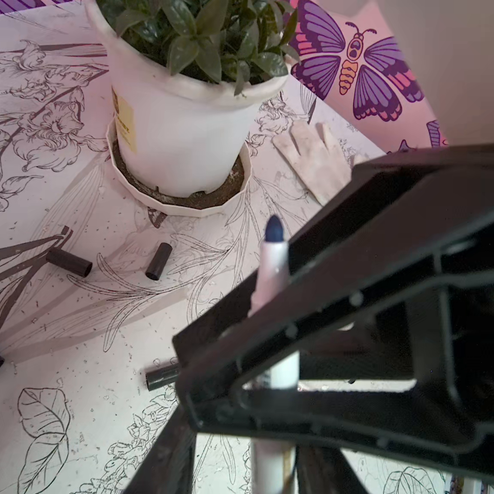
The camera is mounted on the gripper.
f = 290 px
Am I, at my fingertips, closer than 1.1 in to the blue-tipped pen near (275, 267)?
no
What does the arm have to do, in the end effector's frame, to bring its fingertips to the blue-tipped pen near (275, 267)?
right: 0.4 in, up: 1.9 in, forward: 0.2 in
